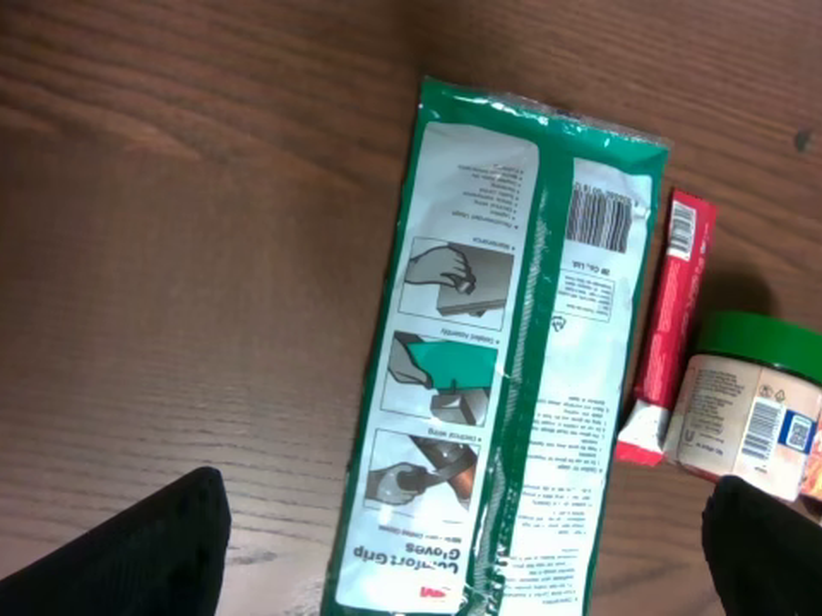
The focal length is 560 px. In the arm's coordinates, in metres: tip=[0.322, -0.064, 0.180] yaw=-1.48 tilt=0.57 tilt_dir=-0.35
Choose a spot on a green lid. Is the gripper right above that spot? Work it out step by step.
Green lid: at (749, 336)
Spot straight below the gripper: (370, 398)
Offset right in the picture ≈ 0.181 m
Offset up in the picture ≈ 0.032 m
Picture right, in the arm's axes = (cos(yaw), sin(yaw)) = (cos(-1.48), sin(-1.48)) = (0.091, -0.996)
Picture up, in the arm's axes = (-sin(yaw), cos(yaw)) = (0.996, 0.091)
Move = offset right · picture right + offset up · picture up = 0.181 · (0.091, -0.996) + 0.032 · (0.996, 0.091) = (0.048, -0.177) m
New position = tip + move = (0.322, -0.064) + (0.048, -0.177) = (0.370, -0.241) m
Distance to move = √(0.048² + (-0.177)²) = 0.183 m
Lined up (within 0.02 m)? 0.183 ≥ 0.02, so no
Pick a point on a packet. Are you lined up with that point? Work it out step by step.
Packet: at (466, 533)
Spot straight below the gripper: (370, 398)
Offset right in the picture ≈ 0.046 m
Offset up in the picture ≈ -0.065 m
Picture right, in the arm's axes = (cos(yaw), sin(yaw)) = (cos(-1.48), sin(-1.48)) = (0.091, -0.996)
Picture up, in the arm's axes = (-sin(yaw), cos(yaw)) = (0.996, 0.091)
Move = offset right · picture right + offset up · picture up = 0.046 · (0.091, -0.996) + (-0.065) · (0.996, 0.091) = (-0.061, -0.052) m
New position = tip + move = (0.322, -0.064) + (-0.061, -0.052) = (0.261, -0.116) m
Distance to move = √((-0.061)² + (-0.052)²) = 0.080 m
Lined up (within 0.02 m)? 0.080 ≥ 0.02, so no
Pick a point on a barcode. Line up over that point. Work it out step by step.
Barcode: at (600, 207)
Spot straight below the gripper: (370, 398)
Offset right in the picture ≈ 0.116 m
Offset up in the picture ≈ 0.099 m
Picture right, in the arm's axes = (cos(yaw), sin(yaw)) = (cos(-1.48), sin(-1.48)) = (0.091, -0.996)
Picture up, in the arm's axes = (-sin(yaw), cos(yaw)) = (0.996, 0.091)
Move = offset right · picture right + offset up · picture up = 0.116 · (0.091, -0.996) + 0.099 · (0.996, 0.091) = (0.109, -0.107) m
New position = tip + move = (0.322, -0.064) + (0.109, -0.107) = (0.431, -0.171) m
Distance to move = √(0.109² + (-0.107)²) = 0.153 m
Lined up already (within 0.02 m)? 0.153 ≥ 0.02, so no
